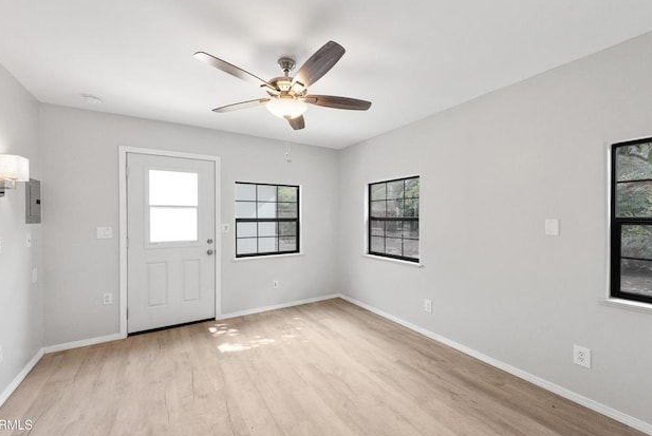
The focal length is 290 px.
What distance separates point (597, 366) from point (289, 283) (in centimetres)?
346

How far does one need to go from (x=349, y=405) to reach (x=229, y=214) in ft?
9.05

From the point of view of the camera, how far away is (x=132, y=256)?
10.9 ft

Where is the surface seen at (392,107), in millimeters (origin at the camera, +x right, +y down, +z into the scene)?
(707, -1178, 3051)

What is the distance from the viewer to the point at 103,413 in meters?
2.03

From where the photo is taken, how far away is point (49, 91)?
2.65 meters

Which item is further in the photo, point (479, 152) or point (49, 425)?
point (479, 152)

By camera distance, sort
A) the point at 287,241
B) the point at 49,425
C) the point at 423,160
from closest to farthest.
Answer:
1. the point at 49,425
2. the point at 423,160
3. the point at 287,241

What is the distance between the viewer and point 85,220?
3.10 m

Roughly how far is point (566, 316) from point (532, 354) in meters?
0.45

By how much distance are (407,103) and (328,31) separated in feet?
4.69

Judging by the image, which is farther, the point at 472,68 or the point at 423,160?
the point at 423,160

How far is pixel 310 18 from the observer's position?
1.69 m

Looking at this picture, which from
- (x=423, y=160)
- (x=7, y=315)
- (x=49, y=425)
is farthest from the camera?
(x=423, y=160)

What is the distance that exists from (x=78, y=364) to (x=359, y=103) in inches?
136

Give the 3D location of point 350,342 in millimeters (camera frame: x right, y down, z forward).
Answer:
(270, 1386, 3174)

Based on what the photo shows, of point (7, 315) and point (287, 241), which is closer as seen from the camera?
point (7, 315)

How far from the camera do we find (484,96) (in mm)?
2754

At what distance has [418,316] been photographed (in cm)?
344

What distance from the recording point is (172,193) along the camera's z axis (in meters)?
3.56

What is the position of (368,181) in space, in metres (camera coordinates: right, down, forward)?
(0.63, -0.55, 4.27)

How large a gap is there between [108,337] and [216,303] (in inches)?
45.9

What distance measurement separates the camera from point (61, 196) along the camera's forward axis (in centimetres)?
300
